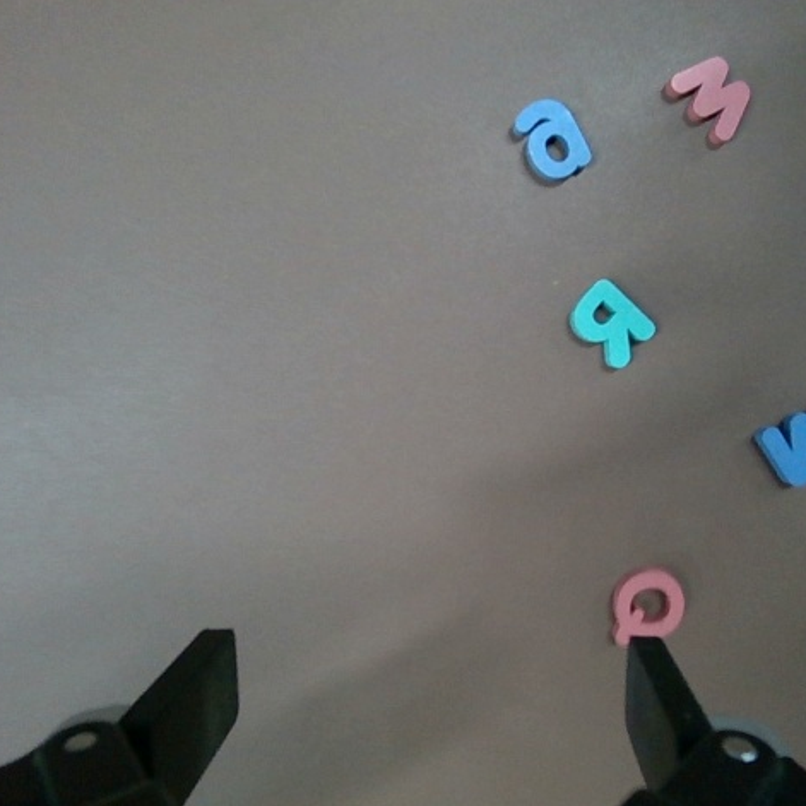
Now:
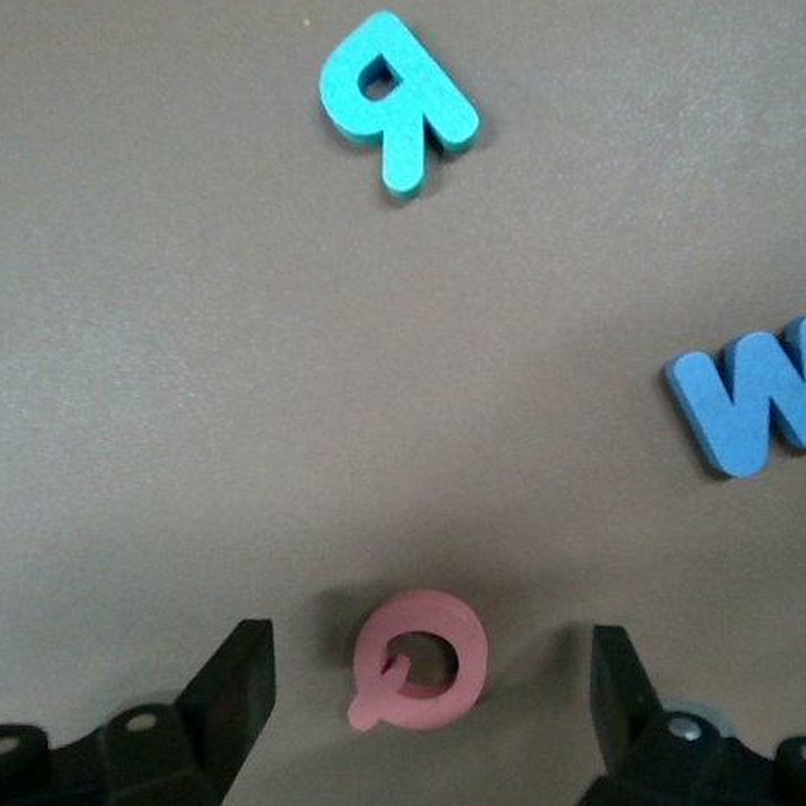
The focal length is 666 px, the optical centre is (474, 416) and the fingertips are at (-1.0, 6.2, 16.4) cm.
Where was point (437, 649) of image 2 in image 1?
[656, 596]
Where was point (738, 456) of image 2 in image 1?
[796, 475]
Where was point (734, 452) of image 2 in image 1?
[794, 473]
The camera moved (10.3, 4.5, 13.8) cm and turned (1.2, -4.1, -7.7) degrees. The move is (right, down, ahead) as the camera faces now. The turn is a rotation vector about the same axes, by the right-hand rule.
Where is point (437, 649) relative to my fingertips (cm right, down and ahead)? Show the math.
Match in image 1: (656, 596)
Lens distortion: small
Corrected for the turn = (656, 596) rotated by (-1.2, 4.1, 7.7) degrees = (682, 642)
Shift in x = 682 - 437 = 245 px
Pixels from centre = 682 - 474 = 208 px
Depth = (focal length * move right - pixels from centre * move ahead) / shift = (666 * 10.3 - 208 * 13.8) / 245 = (6859.8 - 2870.4) / 245 = 3989.4 / 245 = 16.3 cm
Right of the camera = (x - centre x) * depth / focal length = (437 - 474) * 16.3 / 666 = -0.9 cm
Down from the camera = (y - centre y) * depth / focal length = (649 - 416) * 16.3 / 666 = 5.7 cm
From the fingertips = (right, down, depth) - fingertips = (-0.9, 5.7, 16.3) - (-1.0, 6.2, 16.4) = (0.1, -0.5, -0.1) cm
Between the fingers? yes
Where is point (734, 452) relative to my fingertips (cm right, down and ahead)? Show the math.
Match in image 1: (794, 473)
Lens distortion: small
Corrected for the turn = (794, 473) rotated by (-1.2, 4.1, 7.7) degrees = (844, 537)
Shift in x = 844 - 734 = 110 px
Pixels from centre = 844 - 474 = 370 px
Depth = (focal length * move right - pixels from centre * move ahead) / shift = (666 * 10.3 - 370 * 13.8) / 110 = (6859.8 - 5106) / 110 = 1753.8 / 110 = 15.9 cm
Right of the camera = (x - centre x) * depth / focal length = (734 - 474) * 15.9 / 666 = 6.2 cm
Down from the camera = (y - centre y) * depth / focal length = (452 - 416) * 15.9 / 666 = 0.9 cm
From the fingertips = (right, down, depth) - fingertips = (6.2, 0.9, 15.9) - (-1.0, 6.2, 16.4) = (7.2, -5.3, -0.5) cm
Between the fingers? no
